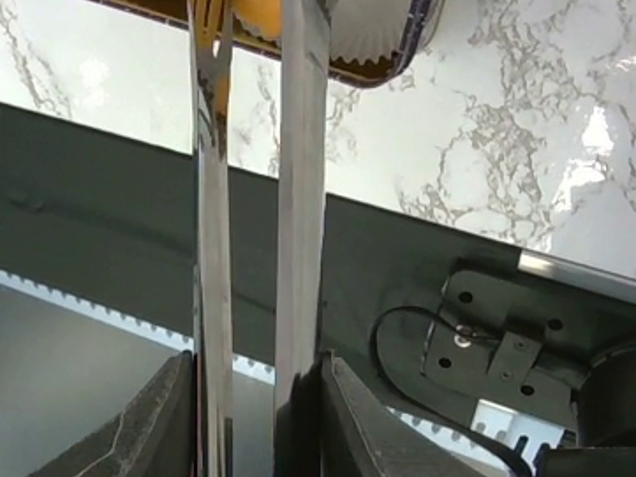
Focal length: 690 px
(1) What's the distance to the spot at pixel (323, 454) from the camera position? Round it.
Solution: Around 5 in
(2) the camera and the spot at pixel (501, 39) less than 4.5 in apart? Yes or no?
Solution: No
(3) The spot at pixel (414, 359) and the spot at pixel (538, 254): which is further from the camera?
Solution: The spot at pixel (414, 359)
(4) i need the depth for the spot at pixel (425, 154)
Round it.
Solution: Around 12 in
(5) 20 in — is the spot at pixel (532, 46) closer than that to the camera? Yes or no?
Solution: Yes
